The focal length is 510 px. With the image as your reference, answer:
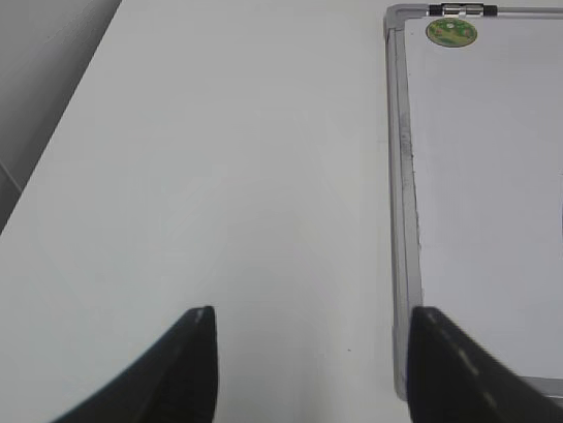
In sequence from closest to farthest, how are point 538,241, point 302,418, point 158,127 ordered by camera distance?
1. point 302,418
2. point 538,241
3. point 158,127

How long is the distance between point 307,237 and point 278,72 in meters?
0.215

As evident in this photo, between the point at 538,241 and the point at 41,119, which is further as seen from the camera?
the point at 41,119

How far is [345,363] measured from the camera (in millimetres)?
345

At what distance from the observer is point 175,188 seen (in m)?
0.452

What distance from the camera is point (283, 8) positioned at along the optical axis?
0.617 meters

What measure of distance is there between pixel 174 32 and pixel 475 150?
36.8 centimetres

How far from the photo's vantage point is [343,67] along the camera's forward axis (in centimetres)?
54.0

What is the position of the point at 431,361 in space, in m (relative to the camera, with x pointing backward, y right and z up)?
(-0.099, 0.029, -0.029)

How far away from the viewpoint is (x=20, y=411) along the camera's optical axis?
342mm

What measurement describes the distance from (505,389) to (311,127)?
1.383 ft

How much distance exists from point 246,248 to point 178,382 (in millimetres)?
319

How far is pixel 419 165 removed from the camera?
0.445 metres

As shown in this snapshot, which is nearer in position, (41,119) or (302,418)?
(302,418)

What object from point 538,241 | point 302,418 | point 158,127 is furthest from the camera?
point 158,127

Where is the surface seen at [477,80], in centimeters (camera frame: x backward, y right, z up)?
(-50.9, 19.7, 13.2)

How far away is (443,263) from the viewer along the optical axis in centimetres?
38.5

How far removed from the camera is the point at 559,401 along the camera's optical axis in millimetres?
320

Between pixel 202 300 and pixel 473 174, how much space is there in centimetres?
25.1

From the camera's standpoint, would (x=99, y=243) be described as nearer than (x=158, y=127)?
Yes

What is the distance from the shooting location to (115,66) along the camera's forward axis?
0.567 m

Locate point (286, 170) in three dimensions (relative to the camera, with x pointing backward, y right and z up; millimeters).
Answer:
(-456, 5, 37)

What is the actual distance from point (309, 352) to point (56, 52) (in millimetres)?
443
